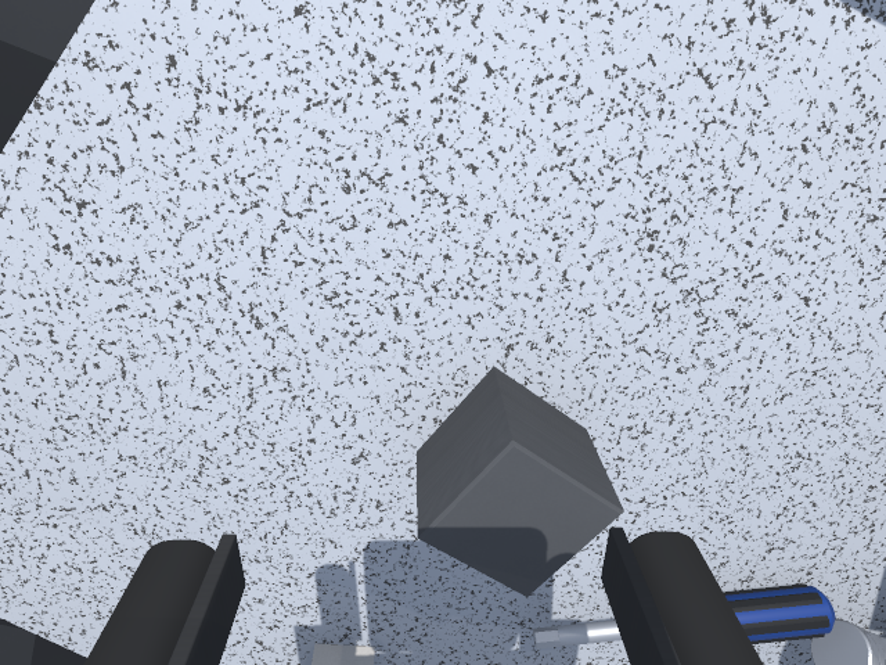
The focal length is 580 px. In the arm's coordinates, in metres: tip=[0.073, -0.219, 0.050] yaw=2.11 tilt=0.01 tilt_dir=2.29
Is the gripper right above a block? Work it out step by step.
Block: at (511, 485)
Where the gripper would land: (420, 316)
Offset right in the picture ≈ 0.026 m
Offset up in the picture ≈ -0.033 m
Picture right, in the arm's axes = (cos(yaw), sin(yaw)) = (cos(2.11), sin(2.11)) = (-0.513, 0.858)
Picture up, in the arm's axes = (-sin(yaw), cos(yaw)) = (-0.858, -0.513)
Move = offset right · picture right + offset up · picture up = 0.026 · (-0.513, 0.858) + (-0.033) · (-0.858, -0.513) = (0.015, 0.039) m
Target = tip + move = (0.073, -0.219) + (0.015, 0.039) = (0.088, -0.180) m
Length of the move = √(0.015² + 0.039²) = 0.042 m
Lined up (within 0.02 m)? 0.042 ≥ 0.02, so no
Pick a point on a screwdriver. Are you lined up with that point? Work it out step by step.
Screwdriver: at (751, 606)
Where the gripper would land: (420, 316)
Offset right in the picture ≈ 0.135 m
Offset up in the picture ≈ -0.125 m
Picture right, in the arm's axes = (cos(yaw), sin(yaw)) = (cos(2.11), sin(2.11)) = (-0.513, 0.858)
Picture up, in the arm's axes = (-sin(yaw), cos(yaw)) = (-0.858, -0.513)
Move = offset right · picture right + offset up · picture up = 0.135 · (-0.513, 0.858) + (-0.125) · (-0.858, -0.513) = (0.038, 0.180) m
Target = tip + move = (0.073, -0.219) + (0.038, 0.180) = (0.111, -0.039) m
Length of the move = √(0.038² + 0.180²) = 0.184 m
Lined up (within 0.02 m)? 0.184 ≥ 0.02, so no
